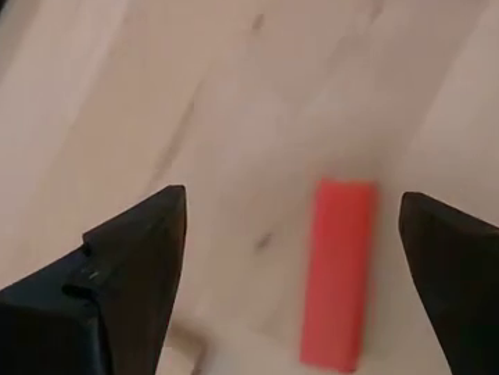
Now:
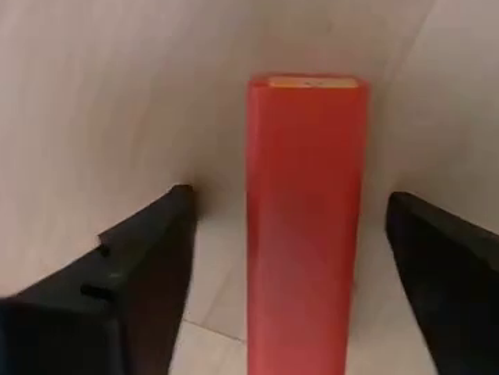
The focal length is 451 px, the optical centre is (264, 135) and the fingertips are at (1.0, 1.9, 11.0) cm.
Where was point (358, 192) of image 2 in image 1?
[366, 249]
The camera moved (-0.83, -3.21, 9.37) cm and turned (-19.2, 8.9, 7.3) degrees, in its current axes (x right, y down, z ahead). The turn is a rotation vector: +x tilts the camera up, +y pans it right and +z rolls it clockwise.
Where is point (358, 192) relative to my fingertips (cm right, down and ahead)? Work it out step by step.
Same point in image 1: (366, 249)
Lens distortion: small
Corrected for the turn = (366, 249) rotated by (19.2, -8.9, -7.3) degrees = (296, 86)
Parallax in y = 86 - 192 = -106 px
Pixels from centre = 86 - 135 = -49 px
Depth = (focal length · move down - pixels from centre · move ahead) / parallax = (451 · (-3.21) - (-49) · 9.37) / (-106) = (-1447.71 - (-459.13)) / (-106) = -988.58 / (-106) = 9.3 cm
Right of the camera = (x - centre x) · depth / focal length = (358 - 264) · 9.3 / 451 = 1.9 cm
Down from the camera = (y - centre y) · depth / focal length = (192 - 135) · 9.3 / 451 = 1.2 cm
From the fingertips = (right, down, depth) - fingertips = (1.9, 1.2, 9.3) - (1.0, 1.9, 11.0) = (0.9, -0.7, -1.7) cm
Would the fingertips close on that exact spot? maybe
